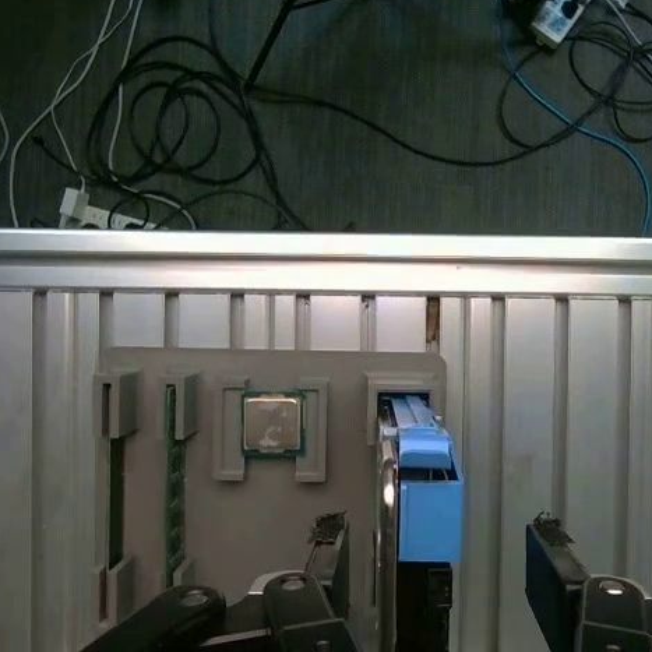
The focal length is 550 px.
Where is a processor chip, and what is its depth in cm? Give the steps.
Location: (272, 415)
Opposite edges: (272, 394), (272, 454)
Apparent span = 454 − 394 = 60 px
Real span ≈ 3.5 cm
Distance from the camera = focal length × real span ÷ apparent span = 550 × 3.5 ÷ 60 = 32.1 cm
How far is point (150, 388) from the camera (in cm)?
32.3
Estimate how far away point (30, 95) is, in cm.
116.2
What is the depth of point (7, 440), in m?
0.328
